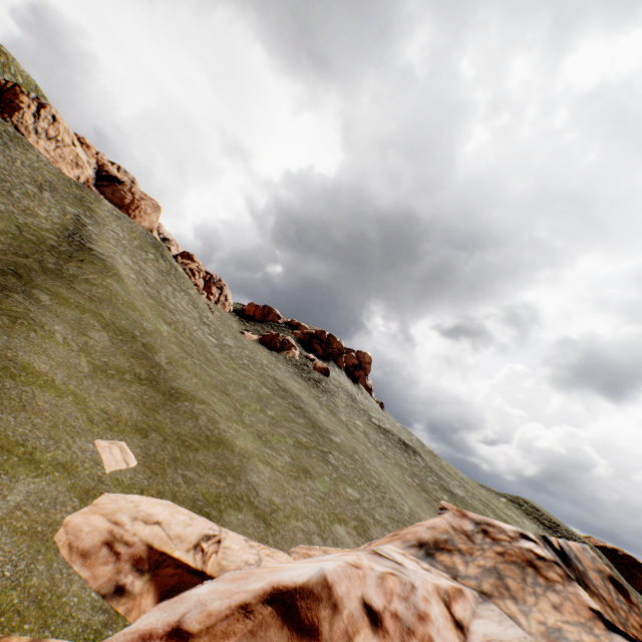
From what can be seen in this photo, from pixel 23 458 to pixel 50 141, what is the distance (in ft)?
166

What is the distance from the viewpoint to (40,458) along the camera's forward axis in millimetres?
7695

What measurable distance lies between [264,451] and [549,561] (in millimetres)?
12653

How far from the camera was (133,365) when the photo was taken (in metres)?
15.0

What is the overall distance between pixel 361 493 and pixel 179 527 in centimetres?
1374

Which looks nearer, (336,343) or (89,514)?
(89,514)

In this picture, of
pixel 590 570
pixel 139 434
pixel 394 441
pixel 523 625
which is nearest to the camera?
pixel 523 625

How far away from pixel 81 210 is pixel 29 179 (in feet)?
13.4

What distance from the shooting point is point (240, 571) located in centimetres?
412

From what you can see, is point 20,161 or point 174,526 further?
point 20,161

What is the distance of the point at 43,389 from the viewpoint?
376 inches

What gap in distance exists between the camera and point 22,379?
9.18 metres

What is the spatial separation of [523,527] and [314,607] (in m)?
56.8

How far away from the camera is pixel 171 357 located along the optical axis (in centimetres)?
1834

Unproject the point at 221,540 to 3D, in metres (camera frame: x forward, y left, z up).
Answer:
(8.75, 2.72, -5.97)

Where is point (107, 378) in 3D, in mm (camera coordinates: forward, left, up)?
(12859, 8539, -2311)

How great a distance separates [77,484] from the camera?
7984mm

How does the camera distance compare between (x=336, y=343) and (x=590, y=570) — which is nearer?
(x=590, y=570)

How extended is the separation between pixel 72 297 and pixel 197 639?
55.3 ft

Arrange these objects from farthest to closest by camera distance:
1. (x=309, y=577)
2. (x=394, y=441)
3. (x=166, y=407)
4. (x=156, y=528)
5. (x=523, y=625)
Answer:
(x=394, y=441), (x=166, y=407), (x=156, y=528), (x=523, y=625), (x=309, y=577)

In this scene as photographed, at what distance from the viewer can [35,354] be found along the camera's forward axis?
10508 millimetres

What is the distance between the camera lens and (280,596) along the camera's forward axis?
3.49 meters

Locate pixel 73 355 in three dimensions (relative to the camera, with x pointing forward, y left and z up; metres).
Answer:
(12.25, 9.44, -1.32)
